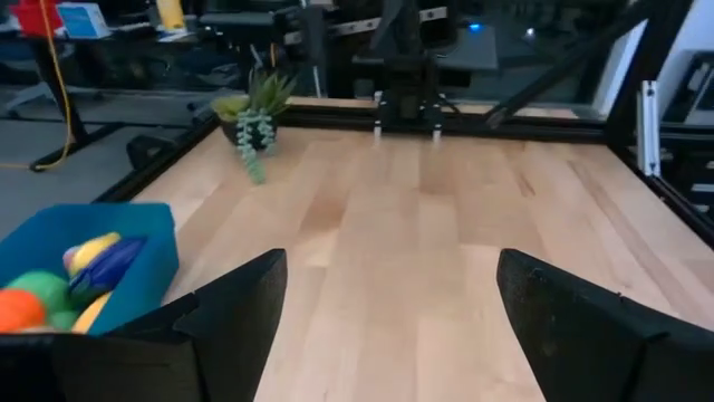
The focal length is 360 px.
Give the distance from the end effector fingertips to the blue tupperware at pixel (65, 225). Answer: roughly 38.8 centimetres
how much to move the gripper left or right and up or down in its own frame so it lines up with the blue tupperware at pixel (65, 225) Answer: left by 30.3 centimetres / down by 8.4 centimetres
